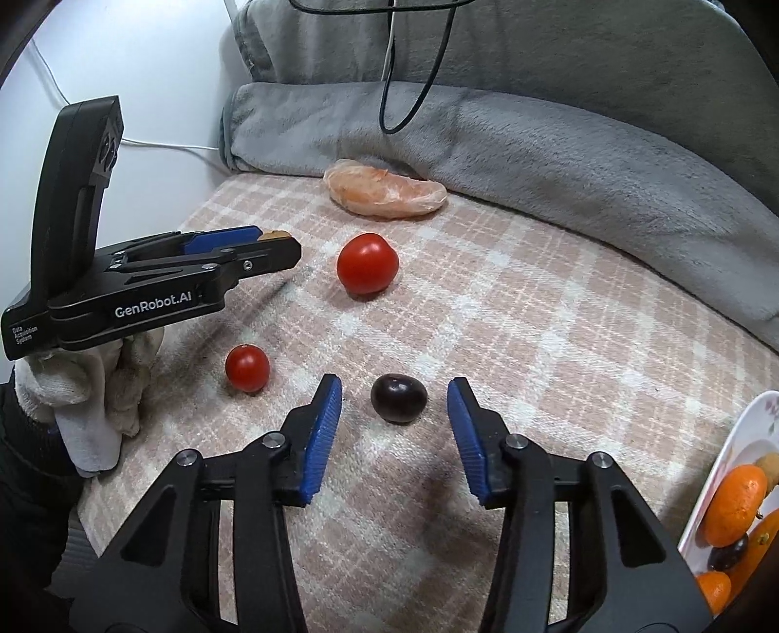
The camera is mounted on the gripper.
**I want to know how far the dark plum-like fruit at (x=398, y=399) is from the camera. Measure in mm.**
114mm.

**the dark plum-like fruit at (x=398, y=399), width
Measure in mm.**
23mm.

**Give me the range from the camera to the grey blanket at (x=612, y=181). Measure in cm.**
12.7cm.

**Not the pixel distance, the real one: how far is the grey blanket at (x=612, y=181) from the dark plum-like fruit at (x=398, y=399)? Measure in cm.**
16.6cm.

